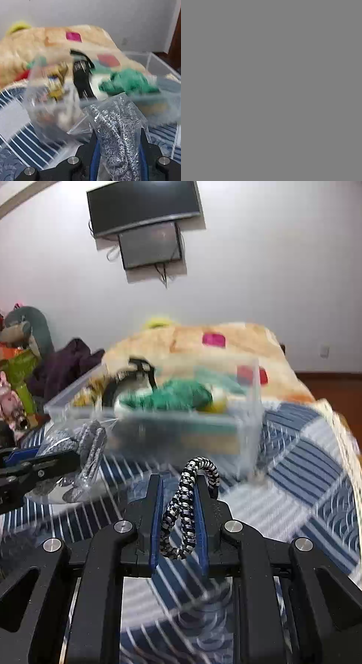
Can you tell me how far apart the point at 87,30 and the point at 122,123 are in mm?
811

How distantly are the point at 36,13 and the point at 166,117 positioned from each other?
147.4 cm

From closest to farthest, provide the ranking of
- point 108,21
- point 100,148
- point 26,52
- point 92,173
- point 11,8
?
point 92,173 → point 100,148 → point 26,52 → point 11,8 → point 108,21

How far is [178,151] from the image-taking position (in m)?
0.185

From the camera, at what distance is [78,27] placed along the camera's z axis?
32.54 inches

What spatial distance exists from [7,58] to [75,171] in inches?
25.34

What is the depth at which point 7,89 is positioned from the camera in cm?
30.0

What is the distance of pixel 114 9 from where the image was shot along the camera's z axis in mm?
1510

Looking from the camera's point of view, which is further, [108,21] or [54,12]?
[108,21]

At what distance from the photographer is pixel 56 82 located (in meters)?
0.197

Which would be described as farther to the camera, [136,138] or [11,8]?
[11,8]

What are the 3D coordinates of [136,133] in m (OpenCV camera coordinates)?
(0.036, 0.034, 0.108)

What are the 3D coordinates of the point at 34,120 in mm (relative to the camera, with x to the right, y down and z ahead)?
(-68, 35, 166)

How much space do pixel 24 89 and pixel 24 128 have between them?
0.113 m

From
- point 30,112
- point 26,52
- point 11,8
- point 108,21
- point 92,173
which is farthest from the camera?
point 108,21

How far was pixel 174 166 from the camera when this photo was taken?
6.6 centimetres

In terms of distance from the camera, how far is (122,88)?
190mm

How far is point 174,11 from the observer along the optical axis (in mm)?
1766

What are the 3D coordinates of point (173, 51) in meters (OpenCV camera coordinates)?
(1.280, -0.646, 1.991)

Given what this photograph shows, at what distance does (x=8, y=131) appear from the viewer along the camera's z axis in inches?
7.95

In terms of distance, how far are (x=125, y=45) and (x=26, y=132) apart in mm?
1889

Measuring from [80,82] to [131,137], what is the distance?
115mm

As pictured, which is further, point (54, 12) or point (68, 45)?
point (54, 12)
